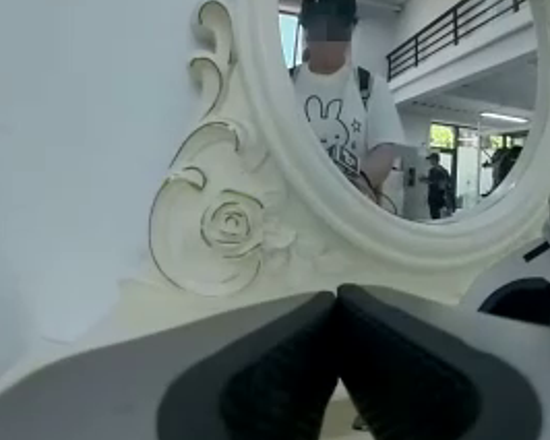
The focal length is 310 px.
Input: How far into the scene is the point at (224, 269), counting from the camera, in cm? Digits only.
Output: 32.7
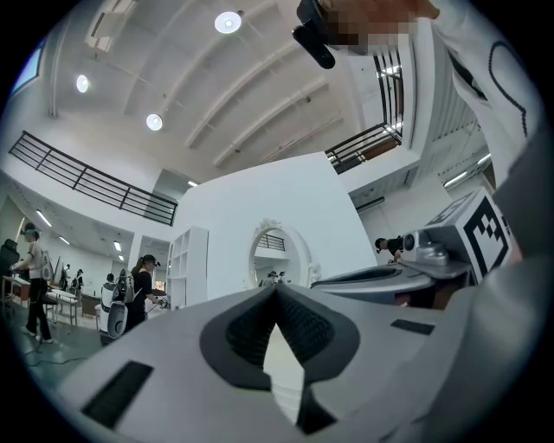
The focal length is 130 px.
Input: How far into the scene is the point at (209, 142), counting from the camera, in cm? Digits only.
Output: 442.4
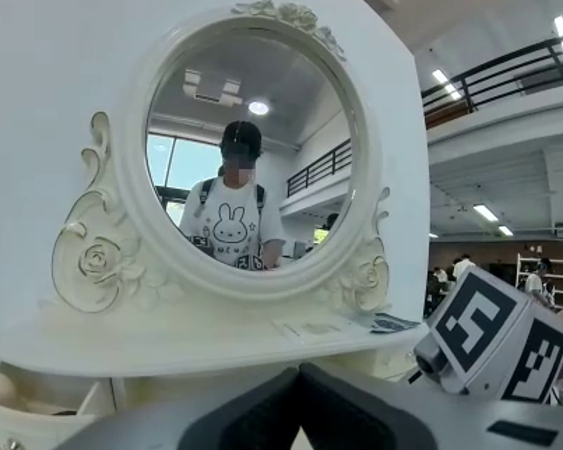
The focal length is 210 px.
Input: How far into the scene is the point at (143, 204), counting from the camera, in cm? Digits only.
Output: 28.3
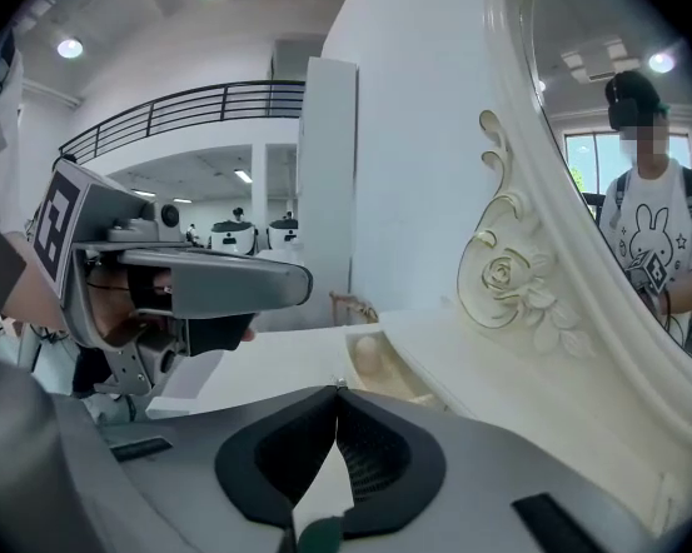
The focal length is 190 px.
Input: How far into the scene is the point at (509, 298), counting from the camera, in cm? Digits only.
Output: 18.5
